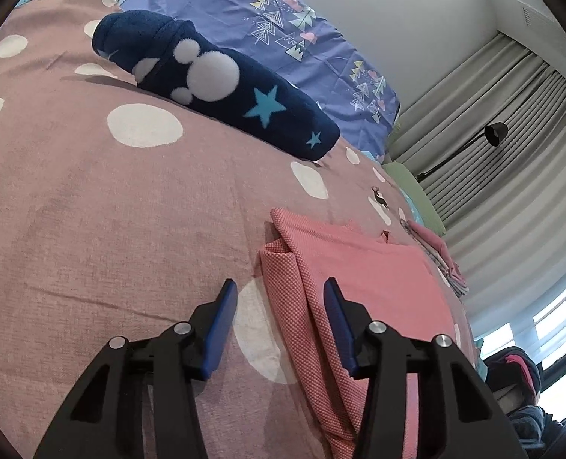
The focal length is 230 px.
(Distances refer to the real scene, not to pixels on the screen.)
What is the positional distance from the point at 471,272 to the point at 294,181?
4.341 feet

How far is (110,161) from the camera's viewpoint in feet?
0.344

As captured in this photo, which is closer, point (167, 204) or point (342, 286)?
point (167, 204)

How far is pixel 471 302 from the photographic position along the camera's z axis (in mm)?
915

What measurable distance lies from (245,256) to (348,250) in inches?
4.51

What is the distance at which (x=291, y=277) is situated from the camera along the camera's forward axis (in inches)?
5.24

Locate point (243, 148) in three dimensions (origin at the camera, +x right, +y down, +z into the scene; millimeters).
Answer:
(-39, -80, 215)

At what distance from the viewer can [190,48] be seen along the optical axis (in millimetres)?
169

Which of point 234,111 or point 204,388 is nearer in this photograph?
point 204,388

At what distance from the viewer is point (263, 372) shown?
99 mm

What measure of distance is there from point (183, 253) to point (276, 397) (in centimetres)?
8.9

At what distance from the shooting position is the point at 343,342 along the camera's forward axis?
80mm

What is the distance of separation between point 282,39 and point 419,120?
1187mm

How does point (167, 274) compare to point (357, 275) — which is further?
point (357, 275)

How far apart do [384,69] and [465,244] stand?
1179 millimetres

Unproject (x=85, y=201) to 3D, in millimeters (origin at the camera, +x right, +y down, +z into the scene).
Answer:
(-100, -13, 83)

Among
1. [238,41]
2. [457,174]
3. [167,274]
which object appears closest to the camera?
[167,274]

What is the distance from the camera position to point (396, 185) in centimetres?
89.0

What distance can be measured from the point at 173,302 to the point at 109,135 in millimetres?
119

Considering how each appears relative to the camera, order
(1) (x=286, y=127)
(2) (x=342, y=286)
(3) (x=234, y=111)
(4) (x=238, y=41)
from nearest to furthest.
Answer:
(2) (x=342, y=286), (3) (x=234, y=111), (1) (x=286, y=127), (4) (x=238, y=41)

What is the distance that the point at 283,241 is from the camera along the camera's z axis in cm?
15.8

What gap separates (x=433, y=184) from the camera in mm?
1203

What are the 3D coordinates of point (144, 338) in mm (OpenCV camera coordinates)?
(-56, 45, 73)
